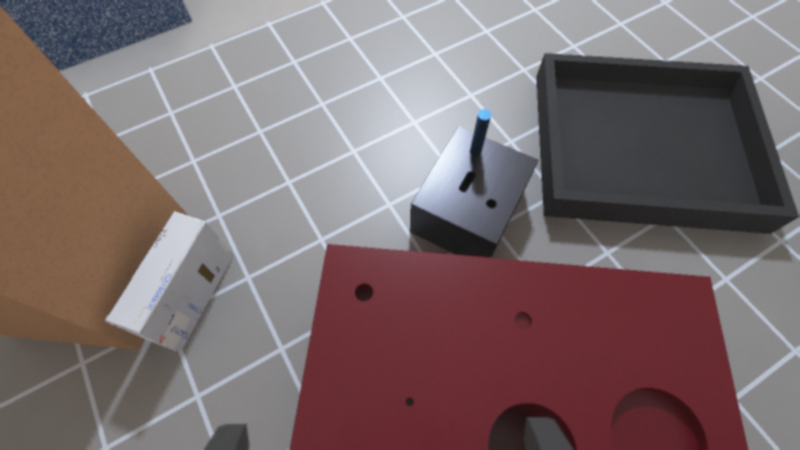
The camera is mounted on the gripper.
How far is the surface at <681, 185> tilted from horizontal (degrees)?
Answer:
0
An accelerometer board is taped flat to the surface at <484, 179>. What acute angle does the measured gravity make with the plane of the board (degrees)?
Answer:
90
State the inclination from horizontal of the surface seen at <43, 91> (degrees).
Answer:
90
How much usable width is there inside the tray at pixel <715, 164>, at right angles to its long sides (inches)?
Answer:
5
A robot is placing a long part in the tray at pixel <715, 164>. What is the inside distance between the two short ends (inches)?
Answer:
6
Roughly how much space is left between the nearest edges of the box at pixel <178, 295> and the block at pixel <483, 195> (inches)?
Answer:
5
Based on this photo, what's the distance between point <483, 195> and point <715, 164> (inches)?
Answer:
8
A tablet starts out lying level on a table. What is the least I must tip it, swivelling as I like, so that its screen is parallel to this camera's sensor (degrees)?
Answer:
27
